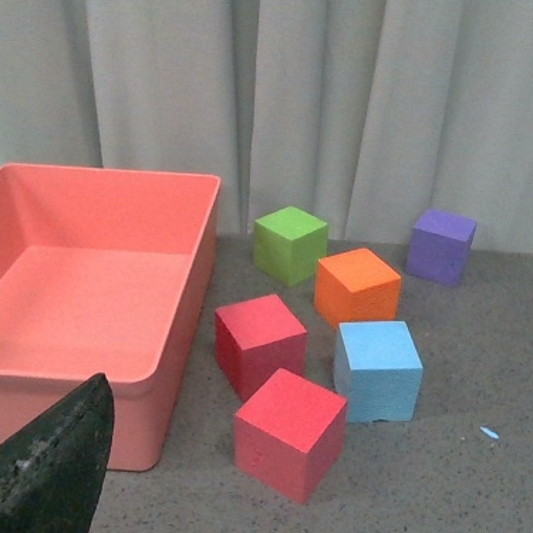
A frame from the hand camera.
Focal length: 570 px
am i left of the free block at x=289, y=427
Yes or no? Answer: no
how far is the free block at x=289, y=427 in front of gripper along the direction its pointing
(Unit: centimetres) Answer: approximately 21.4 centimetres
